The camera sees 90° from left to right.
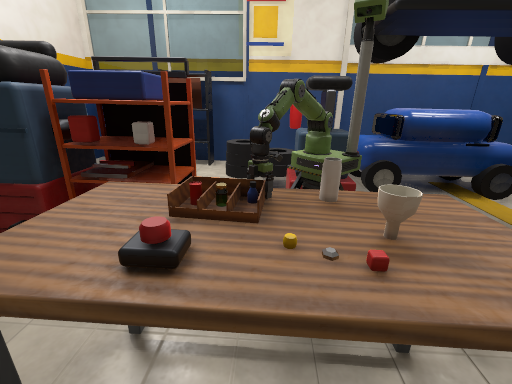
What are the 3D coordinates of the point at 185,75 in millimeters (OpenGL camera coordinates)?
(-672, 1111, -2440)

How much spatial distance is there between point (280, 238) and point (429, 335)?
0.385 m

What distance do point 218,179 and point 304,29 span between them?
4800 mm

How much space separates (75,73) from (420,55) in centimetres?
539.8

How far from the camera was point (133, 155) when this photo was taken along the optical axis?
2.769 metres

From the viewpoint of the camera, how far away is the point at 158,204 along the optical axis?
0.951 m

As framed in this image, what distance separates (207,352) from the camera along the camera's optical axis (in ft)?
4.305

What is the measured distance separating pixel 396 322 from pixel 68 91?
2945mm

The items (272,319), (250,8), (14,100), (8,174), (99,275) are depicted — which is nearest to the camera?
(272,319)

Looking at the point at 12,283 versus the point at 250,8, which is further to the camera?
the point at 250,8

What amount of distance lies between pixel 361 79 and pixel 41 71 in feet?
7.482

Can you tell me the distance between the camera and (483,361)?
129.8cm

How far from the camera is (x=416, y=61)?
4.712 meters

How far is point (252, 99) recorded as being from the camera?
5.133 m

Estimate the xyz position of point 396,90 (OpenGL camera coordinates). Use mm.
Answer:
(2701, 1951, -4918)

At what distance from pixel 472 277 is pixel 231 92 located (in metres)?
5.125

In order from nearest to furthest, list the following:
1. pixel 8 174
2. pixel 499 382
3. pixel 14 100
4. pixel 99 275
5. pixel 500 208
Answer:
pixel 99 275 → pixel 499 382 → pixel 14 100 → pixel 8 174 → pixel 500 208

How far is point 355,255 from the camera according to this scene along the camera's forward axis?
0.657m

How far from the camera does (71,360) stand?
125.7cm

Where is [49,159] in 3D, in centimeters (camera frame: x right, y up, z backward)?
(-174.0, 27.4, -215.6)

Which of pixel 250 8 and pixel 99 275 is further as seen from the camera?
pixel 250 8

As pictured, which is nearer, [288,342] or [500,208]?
[288,342]

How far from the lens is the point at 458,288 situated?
546 millimetres
